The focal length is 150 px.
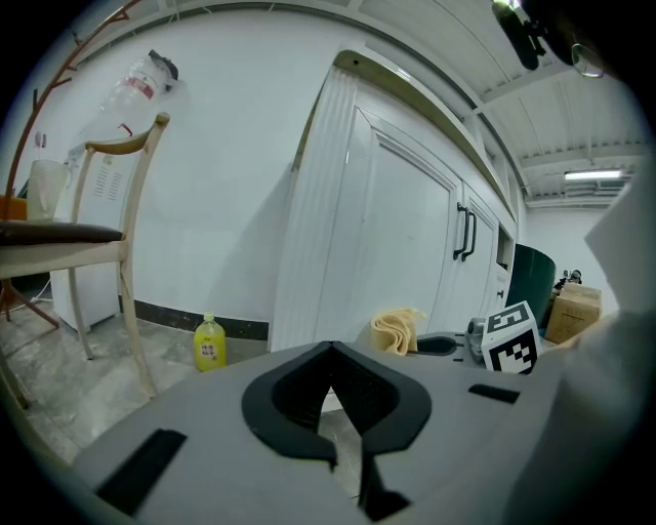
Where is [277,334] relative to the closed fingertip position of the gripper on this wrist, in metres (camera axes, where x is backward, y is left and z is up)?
(-0.058, 0.069, -0.032)

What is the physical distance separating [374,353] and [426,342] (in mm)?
187

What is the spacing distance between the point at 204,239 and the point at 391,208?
0.61 metres

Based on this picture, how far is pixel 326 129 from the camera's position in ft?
0.53

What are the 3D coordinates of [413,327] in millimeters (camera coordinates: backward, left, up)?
(-205, -127, -97)

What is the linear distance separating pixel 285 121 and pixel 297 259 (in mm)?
718

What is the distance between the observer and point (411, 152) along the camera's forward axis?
208mm

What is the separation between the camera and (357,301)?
0.664 feet

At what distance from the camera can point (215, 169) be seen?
18.14 inches

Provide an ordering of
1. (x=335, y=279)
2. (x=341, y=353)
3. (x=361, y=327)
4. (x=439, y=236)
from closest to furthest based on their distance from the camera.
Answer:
(x=341, y=353) → (x=335, y=279) → (x=361, y=327) → (x=439, y=236)

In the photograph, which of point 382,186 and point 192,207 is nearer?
point 382,186

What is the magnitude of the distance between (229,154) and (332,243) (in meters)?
0.63

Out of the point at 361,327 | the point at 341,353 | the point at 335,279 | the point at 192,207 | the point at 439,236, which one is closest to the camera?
the point at 341,353

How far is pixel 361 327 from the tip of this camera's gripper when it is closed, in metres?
0.11

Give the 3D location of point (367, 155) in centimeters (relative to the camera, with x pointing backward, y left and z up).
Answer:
(-18.4, -5.4, 14.8)

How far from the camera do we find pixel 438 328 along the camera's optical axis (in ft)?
0.91

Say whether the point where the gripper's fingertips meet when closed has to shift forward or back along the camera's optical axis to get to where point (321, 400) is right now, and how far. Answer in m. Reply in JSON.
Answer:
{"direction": "back", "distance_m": 0.024}

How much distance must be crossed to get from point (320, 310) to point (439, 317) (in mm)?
262

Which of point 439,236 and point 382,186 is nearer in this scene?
point 382,186

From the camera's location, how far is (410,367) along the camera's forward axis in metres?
0.07

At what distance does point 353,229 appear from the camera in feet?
0.61

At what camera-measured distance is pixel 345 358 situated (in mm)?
85

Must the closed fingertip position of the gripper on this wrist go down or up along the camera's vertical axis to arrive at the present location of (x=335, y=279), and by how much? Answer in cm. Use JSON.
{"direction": "up", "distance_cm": 3.3}

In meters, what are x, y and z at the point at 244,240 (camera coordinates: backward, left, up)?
(-0.527, 0.310, 0.082)

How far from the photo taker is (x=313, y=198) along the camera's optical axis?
16.7 cm

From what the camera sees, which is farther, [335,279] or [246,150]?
[246,150]

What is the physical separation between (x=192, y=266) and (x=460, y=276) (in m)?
0.83
